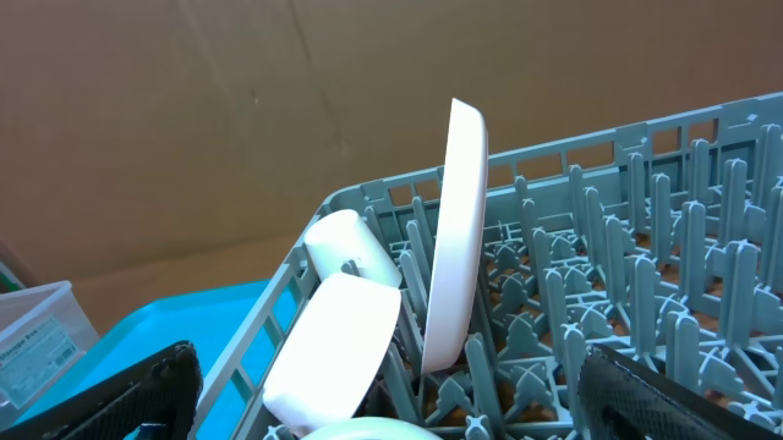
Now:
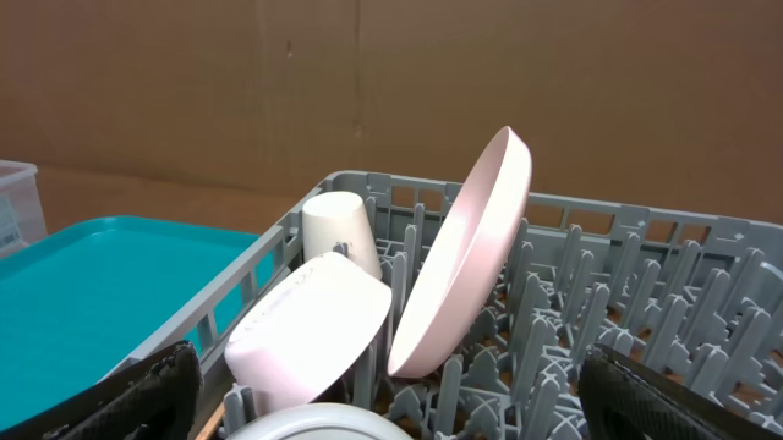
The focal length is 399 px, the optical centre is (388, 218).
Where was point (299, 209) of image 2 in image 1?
[301, 242]
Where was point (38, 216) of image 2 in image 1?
[85, 325]
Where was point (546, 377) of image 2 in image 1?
[567, 328]
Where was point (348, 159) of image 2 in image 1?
[341, 177]
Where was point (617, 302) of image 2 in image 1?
[644, 226]
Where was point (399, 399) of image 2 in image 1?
[443, 392]
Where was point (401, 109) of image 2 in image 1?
[375, 113]
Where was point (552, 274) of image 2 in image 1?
[571, 220]
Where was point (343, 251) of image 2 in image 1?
[350, 268]
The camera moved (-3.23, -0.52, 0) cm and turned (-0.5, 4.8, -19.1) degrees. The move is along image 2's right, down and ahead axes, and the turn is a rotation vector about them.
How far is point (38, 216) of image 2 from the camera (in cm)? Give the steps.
In image 1: (85, 325)
Lens distortion: small
Corrected for the turn = (85, 325) rotated by (0.5, -4.8, 19.1) degrees = (10, 211)
Disparity in x = 10 − 38 = -28 px
Pixels from centre = 10 − 388 = -378 px
Depth = (focal length × move right − pixels from centre × move ahead) / disparity = (399 × (-3.23) − (-378) × 0) / (-28) = (-1288.77 − 0) / (-28) = -1288.77 / (-28) = 46.0 cm
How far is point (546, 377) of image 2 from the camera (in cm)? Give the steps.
In image 1: (567, 328)
Lens distortion: small
Corrected for the turn = (567, 328) rotated by (0.5, -4.8, 19.1) degrees = (485, 367)
Disparity in x = 485 − 546 = -61 px
Pixels from centre = 485 − 388 = 97 px
Depth = (focal length × move right − pixels from centre × move ahead) / disparity = (399 × (-3.23) − 97 × 0) / (-61) = (-1288.77 − 0) / (-61) = -1288.77 / (-61) = 21.1 cm
